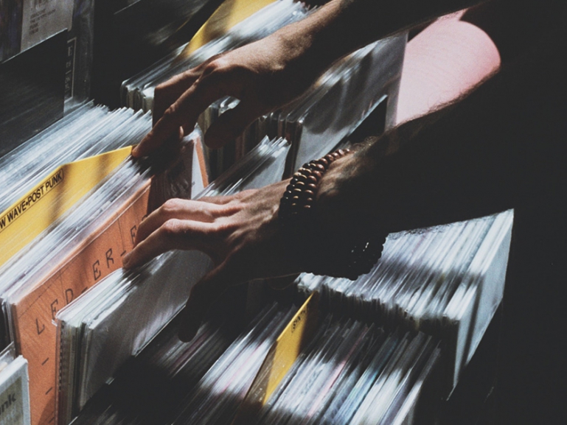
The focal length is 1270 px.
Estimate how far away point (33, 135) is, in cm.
151.8
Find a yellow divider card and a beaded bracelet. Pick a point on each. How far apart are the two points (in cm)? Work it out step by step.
Yellow divider card: pixel (44, 206), depth ≈ 129.6 cm
Beaded bracelet: pixel (322, 239), depth ≈ 130.7 cm
Gap across the image ≈ 28.8 cm
Depth gap = 130.7 − 129.6 = 1.1 cm
Distance = √(gap across the image² + depth gap²) = √(28.8² + 1.1²) = 28.8 cm
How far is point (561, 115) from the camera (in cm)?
124.6
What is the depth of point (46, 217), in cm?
130.3
